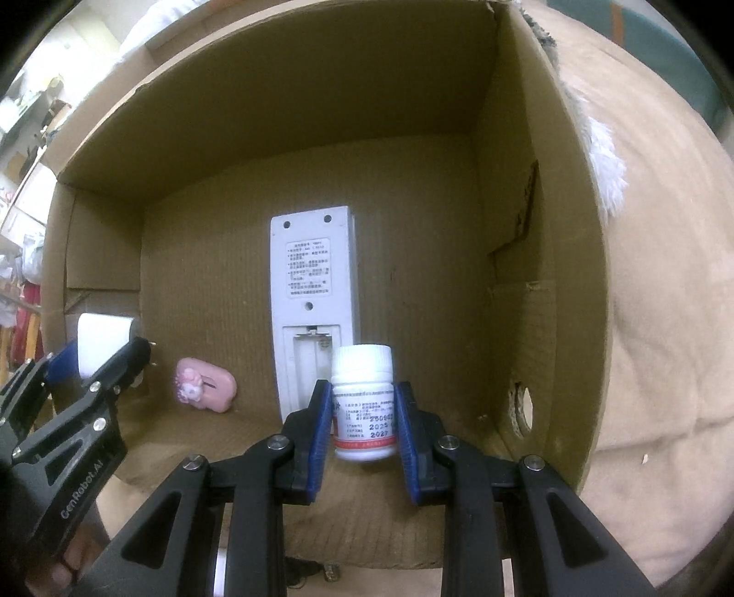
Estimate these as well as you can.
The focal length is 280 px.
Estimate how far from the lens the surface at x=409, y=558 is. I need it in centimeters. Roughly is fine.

Approx. 6 centimeters

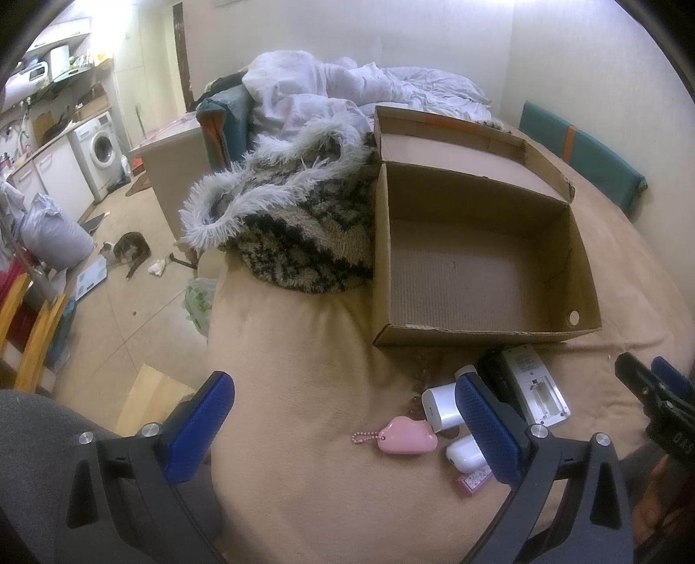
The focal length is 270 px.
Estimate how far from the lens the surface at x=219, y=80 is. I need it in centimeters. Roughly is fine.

Approx. 89 centimeters

